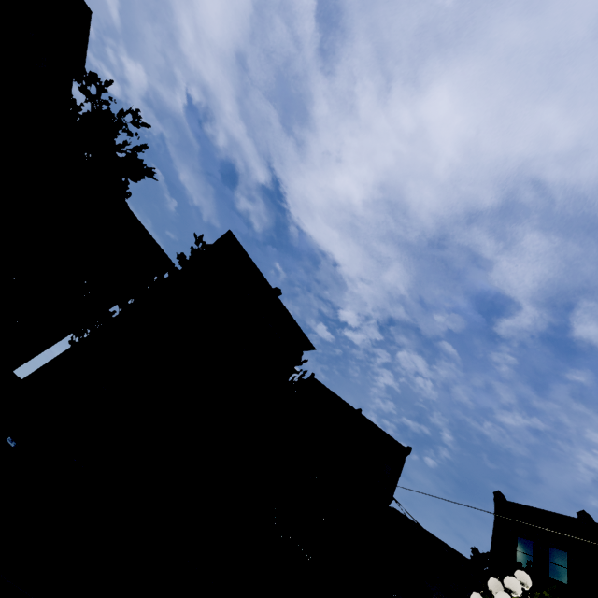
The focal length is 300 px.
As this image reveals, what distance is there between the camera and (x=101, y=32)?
74312mm

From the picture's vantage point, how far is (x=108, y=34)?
247 feet

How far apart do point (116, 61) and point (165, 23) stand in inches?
664

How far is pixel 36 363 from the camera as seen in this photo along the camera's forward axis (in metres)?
68.8

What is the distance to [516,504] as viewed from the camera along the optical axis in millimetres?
22469

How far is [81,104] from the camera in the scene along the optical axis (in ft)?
40.3

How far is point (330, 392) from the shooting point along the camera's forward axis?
26.0 metres

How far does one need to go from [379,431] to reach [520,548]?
1158 centimetres

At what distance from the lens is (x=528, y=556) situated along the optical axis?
2036cm

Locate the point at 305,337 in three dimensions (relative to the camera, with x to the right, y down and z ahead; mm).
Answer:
(505, 3224, 24859)

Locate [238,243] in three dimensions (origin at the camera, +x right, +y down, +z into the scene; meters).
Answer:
(-4.53, -4.18, 22.48)

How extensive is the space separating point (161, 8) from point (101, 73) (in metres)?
23.4

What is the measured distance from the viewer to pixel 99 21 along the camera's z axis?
241 feet

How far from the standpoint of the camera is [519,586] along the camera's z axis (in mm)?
4926

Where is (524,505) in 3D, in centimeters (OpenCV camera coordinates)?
(1666, 1528, 2208)

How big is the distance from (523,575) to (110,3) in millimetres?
114953
